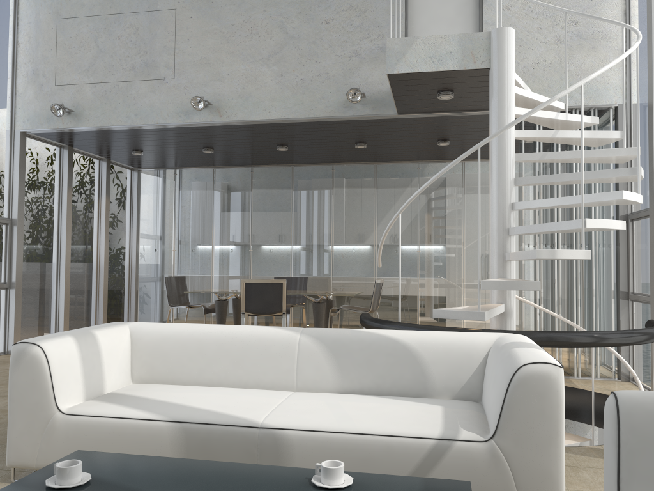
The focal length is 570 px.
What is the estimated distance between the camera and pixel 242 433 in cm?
254

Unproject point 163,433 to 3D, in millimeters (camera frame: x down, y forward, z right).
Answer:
(864, 2611, -755)

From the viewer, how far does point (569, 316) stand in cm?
576

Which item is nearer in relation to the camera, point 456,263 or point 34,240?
point 34,240

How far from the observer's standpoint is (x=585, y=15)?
16.6ft

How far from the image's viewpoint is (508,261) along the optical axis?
14.6 ft

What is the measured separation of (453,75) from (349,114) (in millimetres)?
1560

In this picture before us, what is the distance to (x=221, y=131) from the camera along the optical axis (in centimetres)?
682

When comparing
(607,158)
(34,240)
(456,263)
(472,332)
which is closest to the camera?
(472,332)

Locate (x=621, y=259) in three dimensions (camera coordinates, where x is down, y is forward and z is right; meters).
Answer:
(0.14, 5.50, 2.86)

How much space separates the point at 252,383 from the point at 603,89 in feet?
15.0

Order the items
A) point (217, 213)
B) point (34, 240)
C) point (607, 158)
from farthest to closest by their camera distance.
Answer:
1. point (217, 213)
2. point (34, 240)
3. point (607, 158)

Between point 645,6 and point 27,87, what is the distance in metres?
6.75

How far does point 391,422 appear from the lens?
254cm

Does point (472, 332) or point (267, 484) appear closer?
point (267, 484)

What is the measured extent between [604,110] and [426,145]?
2297mm

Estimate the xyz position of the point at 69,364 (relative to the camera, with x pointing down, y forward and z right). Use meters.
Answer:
(0.61, 2.88, -1.31)

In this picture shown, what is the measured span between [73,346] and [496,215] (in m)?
3.17

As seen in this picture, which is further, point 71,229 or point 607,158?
point 71,229

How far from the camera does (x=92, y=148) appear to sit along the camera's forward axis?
7.86m

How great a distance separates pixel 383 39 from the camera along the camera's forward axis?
6.04m

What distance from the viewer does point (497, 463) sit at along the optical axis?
7.61 feet

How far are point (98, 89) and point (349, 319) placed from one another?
4748mm
